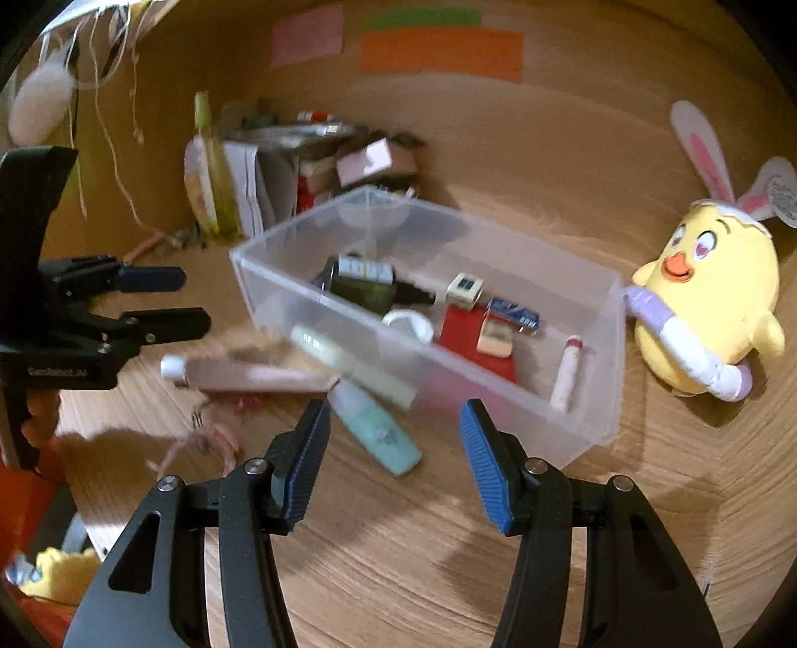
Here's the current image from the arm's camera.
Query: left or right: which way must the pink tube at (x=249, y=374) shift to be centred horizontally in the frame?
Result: right
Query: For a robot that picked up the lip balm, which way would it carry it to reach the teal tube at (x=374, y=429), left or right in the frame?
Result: left
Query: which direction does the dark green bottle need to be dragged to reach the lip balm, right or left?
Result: right
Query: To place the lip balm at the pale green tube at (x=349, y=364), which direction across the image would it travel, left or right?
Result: left
